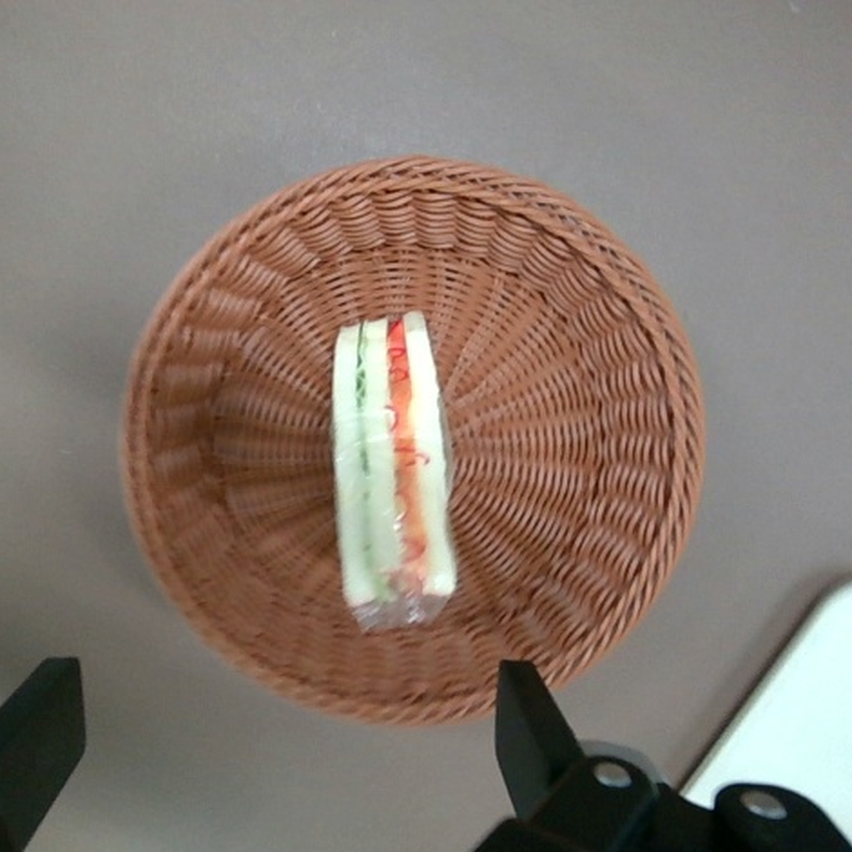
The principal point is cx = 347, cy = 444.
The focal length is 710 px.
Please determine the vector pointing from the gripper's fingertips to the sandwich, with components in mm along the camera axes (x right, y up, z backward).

(32, 41, -145)

